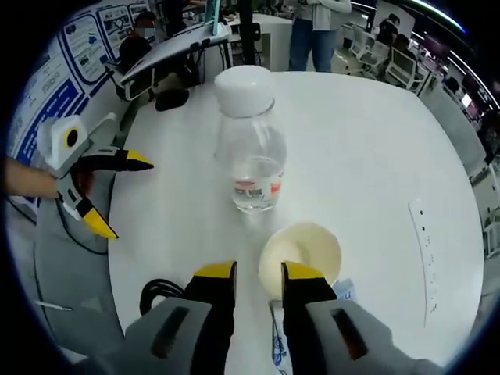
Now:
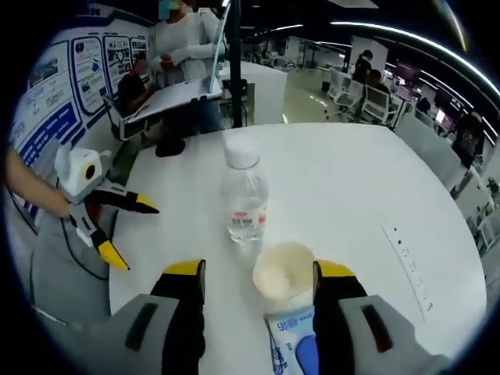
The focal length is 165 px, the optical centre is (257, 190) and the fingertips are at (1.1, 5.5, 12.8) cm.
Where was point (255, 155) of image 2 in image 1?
[268, 96]
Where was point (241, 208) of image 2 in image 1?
[248, 171]
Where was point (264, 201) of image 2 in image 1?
[280, 164]
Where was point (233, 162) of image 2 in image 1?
[234, 107]
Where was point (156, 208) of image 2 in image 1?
[150, 163]
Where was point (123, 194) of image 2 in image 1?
[111, 154]
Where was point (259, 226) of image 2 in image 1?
[272, 196]
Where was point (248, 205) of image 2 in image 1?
[258, 167]
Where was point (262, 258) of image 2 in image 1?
[273, 240]
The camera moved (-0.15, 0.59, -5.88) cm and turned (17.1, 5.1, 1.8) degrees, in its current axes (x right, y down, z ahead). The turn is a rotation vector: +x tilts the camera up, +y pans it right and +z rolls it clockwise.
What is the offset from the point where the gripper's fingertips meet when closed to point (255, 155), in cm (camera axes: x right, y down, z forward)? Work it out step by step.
In image 1: (268, 96)
Lens distortion: too large to triangulate
Estimated depth ~ 14.6 cm
Right of the camera = (x - centre x) * depth / focal length = (255 - 257) * 14.6 / 165 = -0.2 cm
Down from the camera = (y - centre y) * depth / focal length = (155 - 190) * 14.6 / 165 = -3.1 cm
From the fingertips = (right, down, depth) - fingertips = (-0.2, -3.1, 14.6) - (1.1, 5.5, 12.8) = (-1.3, -8.6, 1.8) cm
Between the fingers? no
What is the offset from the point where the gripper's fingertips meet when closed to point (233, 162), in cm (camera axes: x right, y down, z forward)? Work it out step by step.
In image 1: (234, 107)
Lens distortion: too large to triangulate
Estimated depth ~ 14.4 cm
Right of the camera = (x - centre x) * depth / focal length = (233 - 257) * 14.4 / 165 = -2.1 cm
Down from the camera = (y - centre y) * depth / focal length = (162 - 190) * 14.4 / 165 = -2.4 cm
From the fingertips = (right, down, depth) - fingertips = (-2.1, -2.4, 14.4) - (1.1, 5.5, 12.8) = (-3.2, -7.9, 1.6) cm
Between the fingers? no
